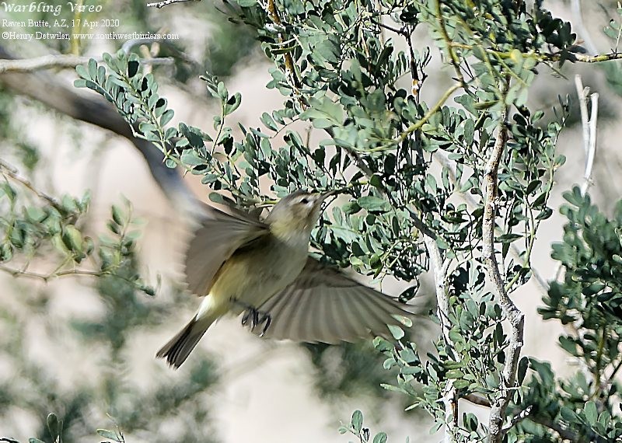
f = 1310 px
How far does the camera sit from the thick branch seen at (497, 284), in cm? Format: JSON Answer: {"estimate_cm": 69.9}
